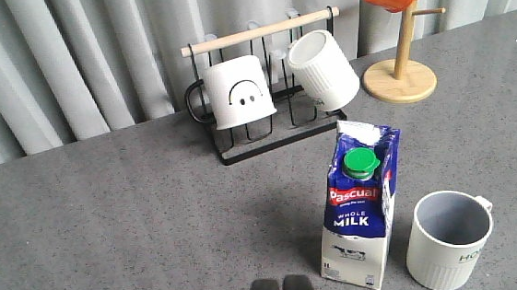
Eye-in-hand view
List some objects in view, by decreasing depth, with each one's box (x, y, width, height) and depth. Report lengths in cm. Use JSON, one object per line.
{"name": "wooden mug stand", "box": [363, 0, 82, 103], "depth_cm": 83.6}
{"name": "black dish rack", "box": [182, 6, 165, 160], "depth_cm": 78.6}
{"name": "white mug", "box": [288, 29, 71, 82], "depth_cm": 63.7}
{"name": "white mug", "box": [185, 55, 91, 75], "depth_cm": 62.4}
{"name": "milk carton", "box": [322, 121, 78, 169], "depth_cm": 48.2}

